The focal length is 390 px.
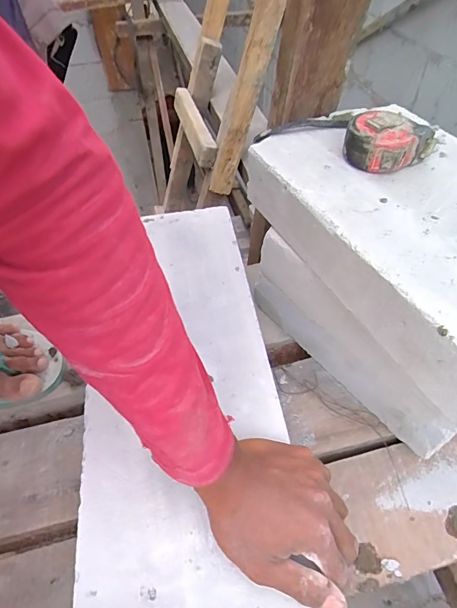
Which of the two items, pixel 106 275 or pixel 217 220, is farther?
pixel 217 220

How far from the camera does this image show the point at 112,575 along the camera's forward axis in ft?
1.04

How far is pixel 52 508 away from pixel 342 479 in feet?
1.02

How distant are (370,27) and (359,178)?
1.26 metres

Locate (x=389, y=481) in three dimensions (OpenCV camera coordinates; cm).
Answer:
(17.3, 19.1, 42.4)

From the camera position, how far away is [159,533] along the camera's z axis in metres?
0.33

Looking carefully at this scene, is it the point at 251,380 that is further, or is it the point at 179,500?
the point at 251,380

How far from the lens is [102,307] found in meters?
0.23

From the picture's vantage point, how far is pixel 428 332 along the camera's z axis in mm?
287

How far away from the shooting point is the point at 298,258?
0.42 metres

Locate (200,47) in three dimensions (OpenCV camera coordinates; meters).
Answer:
(-0.071, -0.664, 1.018)

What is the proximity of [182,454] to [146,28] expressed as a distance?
2.02 metres

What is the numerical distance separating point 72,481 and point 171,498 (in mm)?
151

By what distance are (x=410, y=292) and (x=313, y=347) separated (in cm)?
21.1

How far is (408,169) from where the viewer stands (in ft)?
1.26

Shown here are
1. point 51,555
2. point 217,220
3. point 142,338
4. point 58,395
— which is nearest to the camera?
point 142,338

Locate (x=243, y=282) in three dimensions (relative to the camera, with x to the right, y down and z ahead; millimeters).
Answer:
(19, -27, 501)

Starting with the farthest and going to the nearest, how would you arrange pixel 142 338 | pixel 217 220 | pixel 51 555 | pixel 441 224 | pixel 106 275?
pixel 217 220, pixel 51 555, pixel 441 224, pixel 142 338, pixel 106 275

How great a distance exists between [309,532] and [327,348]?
217mm

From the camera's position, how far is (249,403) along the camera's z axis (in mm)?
403

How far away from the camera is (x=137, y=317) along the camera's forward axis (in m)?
0.25

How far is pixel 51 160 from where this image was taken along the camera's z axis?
0.20 metres

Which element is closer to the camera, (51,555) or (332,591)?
(332,591)
